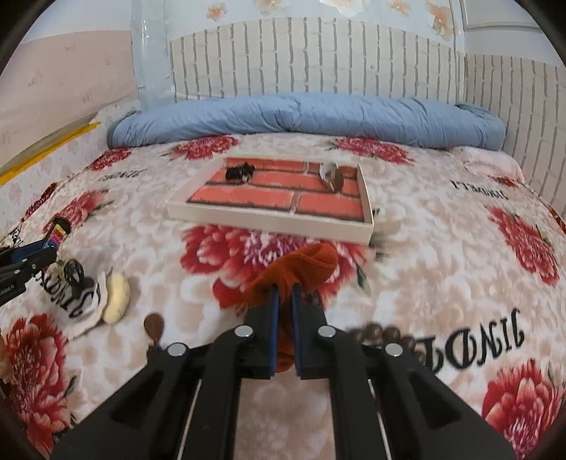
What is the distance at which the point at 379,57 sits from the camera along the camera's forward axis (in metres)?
0.823

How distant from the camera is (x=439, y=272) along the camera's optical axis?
0.777 ft

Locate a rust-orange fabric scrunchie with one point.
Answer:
(300, 268)

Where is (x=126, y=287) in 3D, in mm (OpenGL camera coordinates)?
(-182, -64, -198)

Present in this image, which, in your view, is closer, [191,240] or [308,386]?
[308,386]

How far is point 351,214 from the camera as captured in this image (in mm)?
350

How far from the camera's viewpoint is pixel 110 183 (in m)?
0.507

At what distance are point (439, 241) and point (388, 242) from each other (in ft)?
0.306

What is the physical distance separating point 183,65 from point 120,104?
0.444 metres

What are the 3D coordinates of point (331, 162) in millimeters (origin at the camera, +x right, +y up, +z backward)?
(103, 149, -447)

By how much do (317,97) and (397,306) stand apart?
0.865 meters

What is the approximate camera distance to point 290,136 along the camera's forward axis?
0.731 m

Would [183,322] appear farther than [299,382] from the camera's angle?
Yes

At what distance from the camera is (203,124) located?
30.28 inches

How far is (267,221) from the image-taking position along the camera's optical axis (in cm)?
30.2

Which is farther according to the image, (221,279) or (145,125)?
(145,125)

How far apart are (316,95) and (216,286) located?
2.934 feet

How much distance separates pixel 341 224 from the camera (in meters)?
0.280
